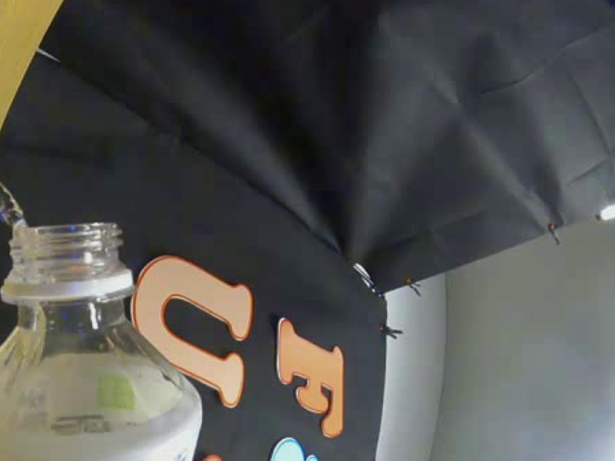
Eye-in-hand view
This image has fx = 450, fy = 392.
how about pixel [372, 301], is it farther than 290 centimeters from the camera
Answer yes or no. no
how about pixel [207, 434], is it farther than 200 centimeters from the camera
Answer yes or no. no
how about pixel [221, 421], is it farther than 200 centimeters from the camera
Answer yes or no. no
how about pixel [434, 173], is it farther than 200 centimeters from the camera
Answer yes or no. no
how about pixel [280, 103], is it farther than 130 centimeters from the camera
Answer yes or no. no
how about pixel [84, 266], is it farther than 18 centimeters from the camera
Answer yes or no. no
